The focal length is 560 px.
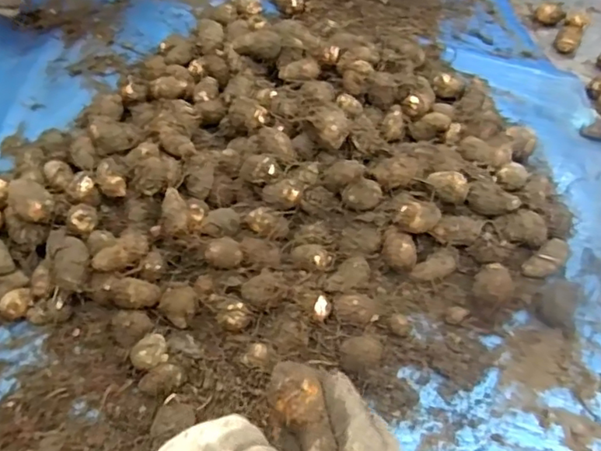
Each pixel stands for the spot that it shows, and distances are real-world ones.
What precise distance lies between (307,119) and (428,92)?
8.19 inches

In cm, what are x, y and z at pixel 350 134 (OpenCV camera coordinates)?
(6.2, -11.4, 70.0)

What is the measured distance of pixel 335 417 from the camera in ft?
1.198

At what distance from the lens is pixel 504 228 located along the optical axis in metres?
0.648

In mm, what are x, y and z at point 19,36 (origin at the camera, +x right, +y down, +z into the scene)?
(-458, -307, 910)

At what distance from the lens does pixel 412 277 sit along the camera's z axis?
65.9 centimetres

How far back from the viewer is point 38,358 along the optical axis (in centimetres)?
61.5

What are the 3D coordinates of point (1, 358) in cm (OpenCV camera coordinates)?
(-32.9, 14.6, 61.4)

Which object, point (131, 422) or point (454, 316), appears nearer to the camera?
point (131, 422)

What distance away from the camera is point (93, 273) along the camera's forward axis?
619mm

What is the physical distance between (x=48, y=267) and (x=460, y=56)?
66.3 cm

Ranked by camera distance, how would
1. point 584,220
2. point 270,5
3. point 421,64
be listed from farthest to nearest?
point 270,5 → point 421,64 → point 584,220

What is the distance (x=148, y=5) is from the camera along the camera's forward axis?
3.041ft

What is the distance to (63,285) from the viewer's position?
0.609 meters

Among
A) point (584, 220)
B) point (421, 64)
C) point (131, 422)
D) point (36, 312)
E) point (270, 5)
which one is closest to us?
point (131, 422)

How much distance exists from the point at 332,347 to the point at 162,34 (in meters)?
0.582

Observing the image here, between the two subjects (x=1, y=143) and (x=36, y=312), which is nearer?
(x=36, y=312)

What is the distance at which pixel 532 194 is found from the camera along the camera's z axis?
692 millimetres

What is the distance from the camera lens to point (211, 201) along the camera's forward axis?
68.4 centimetres

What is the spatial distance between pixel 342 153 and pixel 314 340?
238mm

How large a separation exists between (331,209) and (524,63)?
42.9cm

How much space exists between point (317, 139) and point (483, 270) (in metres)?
0.252

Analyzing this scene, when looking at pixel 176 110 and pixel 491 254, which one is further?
pixel 176 110
